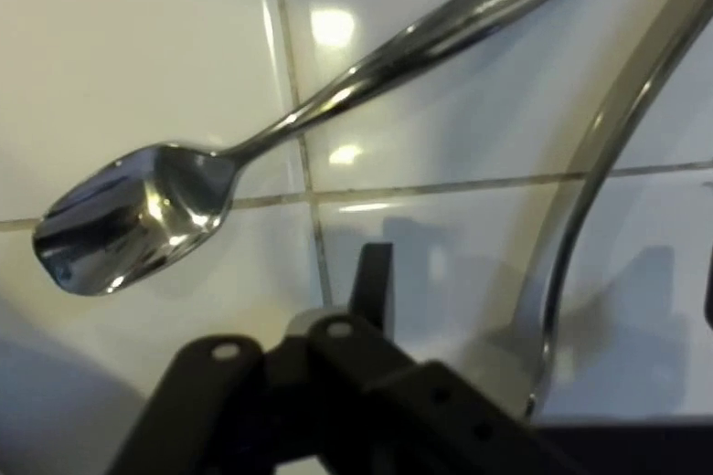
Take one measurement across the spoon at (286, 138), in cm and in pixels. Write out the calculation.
Real size ≈ 13.4 cm
Edge pixels: (41, 264), (516, 20)
Size in the image = √((516 - 41)² + (264 - 20)²) = 534 px
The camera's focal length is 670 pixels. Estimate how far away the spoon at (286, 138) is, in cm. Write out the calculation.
Depth = focal length · real size / size in the image = 670 · 13.4 / 534 = 16.8 cm
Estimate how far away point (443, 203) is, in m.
0.185
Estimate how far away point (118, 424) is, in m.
0.204
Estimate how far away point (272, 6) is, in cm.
17.1
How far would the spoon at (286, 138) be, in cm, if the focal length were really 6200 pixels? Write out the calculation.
Depth = focal length · real size / size in the image = 6200 · 13.4 / 534 = 155.6 cm
